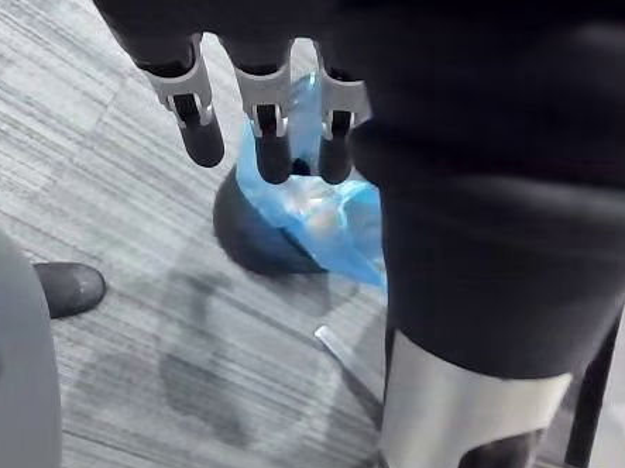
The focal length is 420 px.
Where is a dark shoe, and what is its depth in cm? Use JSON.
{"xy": [72, 285], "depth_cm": 50.1}
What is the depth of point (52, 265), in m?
0.49
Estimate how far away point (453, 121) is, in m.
0.07
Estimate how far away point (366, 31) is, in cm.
7.1
